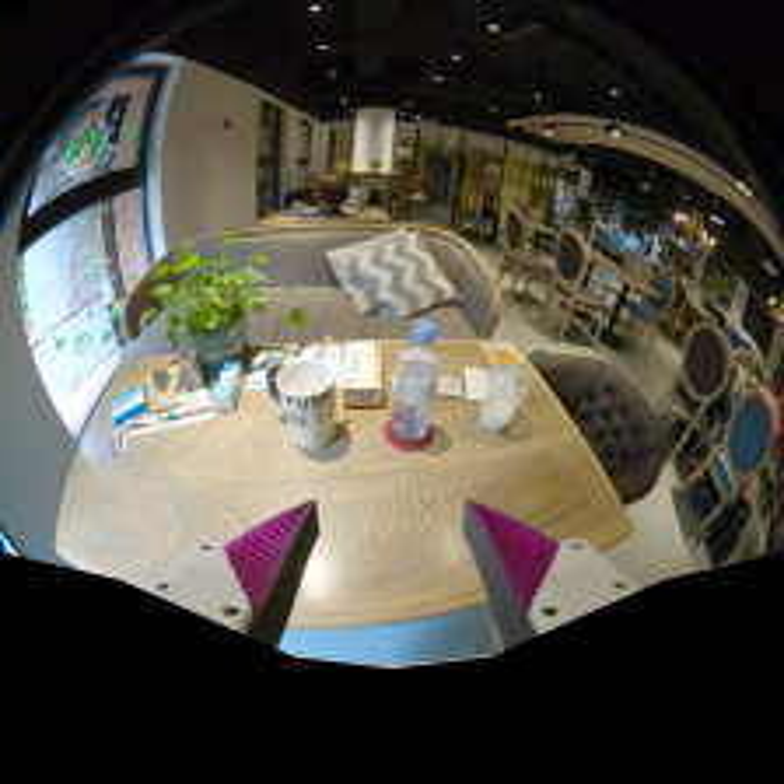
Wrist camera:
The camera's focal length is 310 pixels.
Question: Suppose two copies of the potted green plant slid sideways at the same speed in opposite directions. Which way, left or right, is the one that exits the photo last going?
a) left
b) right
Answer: b) right

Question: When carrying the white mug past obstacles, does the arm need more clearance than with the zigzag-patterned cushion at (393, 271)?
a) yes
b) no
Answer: b) no

